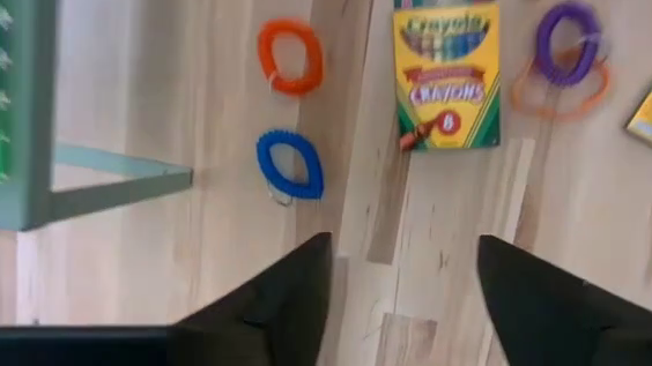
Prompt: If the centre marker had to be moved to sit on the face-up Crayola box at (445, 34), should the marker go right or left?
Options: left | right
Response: right

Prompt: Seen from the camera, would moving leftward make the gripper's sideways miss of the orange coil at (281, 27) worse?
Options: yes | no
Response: no

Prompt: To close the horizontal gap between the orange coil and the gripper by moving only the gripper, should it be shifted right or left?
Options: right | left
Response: left

